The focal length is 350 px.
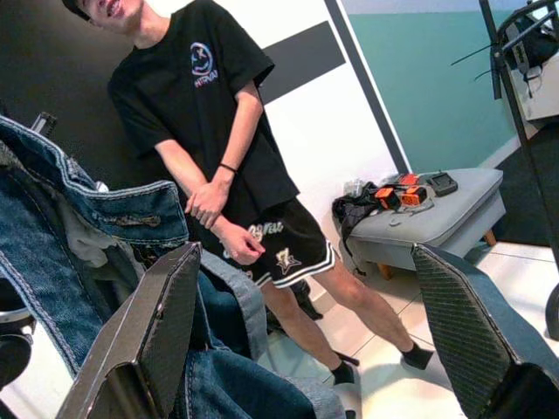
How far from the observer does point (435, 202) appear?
1277 mm

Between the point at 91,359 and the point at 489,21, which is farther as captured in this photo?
the point at 489,21

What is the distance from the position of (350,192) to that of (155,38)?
3.154 feet

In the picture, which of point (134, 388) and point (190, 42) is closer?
point (134, 388)

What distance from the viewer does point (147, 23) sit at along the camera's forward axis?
887mm

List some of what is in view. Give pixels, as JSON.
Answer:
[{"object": "grey ottoman", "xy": [427, 218]}]

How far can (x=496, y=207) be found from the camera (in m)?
1.31

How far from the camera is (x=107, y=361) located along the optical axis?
0.07 meters

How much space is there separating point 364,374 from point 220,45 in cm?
110.4

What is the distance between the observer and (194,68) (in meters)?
0.92

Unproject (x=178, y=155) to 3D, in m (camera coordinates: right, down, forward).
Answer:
(-0.262, -0.130, 0.942)

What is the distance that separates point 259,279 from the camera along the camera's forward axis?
1.01 metres

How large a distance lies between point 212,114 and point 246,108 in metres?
0.09

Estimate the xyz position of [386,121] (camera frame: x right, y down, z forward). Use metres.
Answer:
(0.508, -0.386, 1.645)

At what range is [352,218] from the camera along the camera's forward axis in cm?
144.8

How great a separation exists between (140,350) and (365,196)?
1.48 meters

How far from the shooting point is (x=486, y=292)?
0.08 metres

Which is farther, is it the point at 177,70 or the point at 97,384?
the point at 177,70
